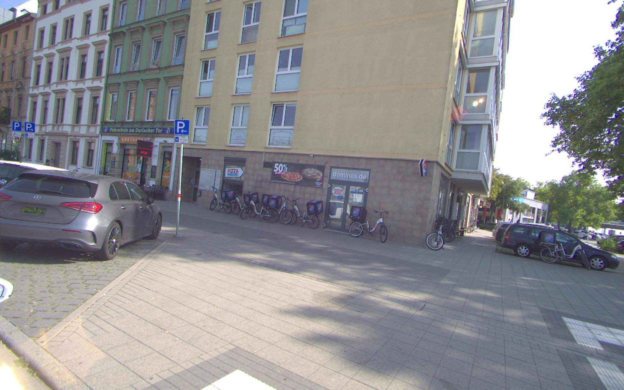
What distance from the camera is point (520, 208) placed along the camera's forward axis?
59038mm

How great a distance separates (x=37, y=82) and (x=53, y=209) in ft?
121

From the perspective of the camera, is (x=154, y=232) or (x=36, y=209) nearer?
(x=36, y=209)

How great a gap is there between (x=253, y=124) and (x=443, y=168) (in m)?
9.58

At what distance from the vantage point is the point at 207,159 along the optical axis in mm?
18595

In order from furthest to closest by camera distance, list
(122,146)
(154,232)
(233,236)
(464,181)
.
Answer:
1. (122,146)
2. (464,181)
3. (233,236)
4. (154,232)

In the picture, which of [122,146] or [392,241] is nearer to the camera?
[392,241]

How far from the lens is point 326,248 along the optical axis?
988cm

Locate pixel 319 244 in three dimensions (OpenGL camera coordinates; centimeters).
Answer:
(20, -128, -1048)

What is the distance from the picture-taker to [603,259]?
13268mm

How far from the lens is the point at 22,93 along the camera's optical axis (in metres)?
32.1

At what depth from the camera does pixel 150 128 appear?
838 inches

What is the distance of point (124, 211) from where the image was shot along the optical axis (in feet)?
19.9

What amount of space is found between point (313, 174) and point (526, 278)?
9.12 metres

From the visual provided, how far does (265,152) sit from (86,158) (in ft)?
60.1

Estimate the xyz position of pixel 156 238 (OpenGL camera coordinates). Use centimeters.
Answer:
(-408, -88, -835)

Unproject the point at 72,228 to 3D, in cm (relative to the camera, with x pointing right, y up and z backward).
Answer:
(-367, -36, -489)

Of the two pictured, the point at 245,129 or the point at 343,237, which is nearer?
the point at 343,237

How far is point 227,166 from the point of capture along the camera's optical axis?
1797cm

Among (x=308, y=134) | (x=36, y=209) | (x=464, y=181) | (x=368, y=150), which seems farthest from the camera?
(x=464, y=181)

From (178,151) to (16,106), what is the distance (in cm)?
2624

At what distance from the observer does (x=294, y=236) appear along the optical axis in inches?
456

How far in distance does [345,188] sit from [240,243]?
20.9 feet
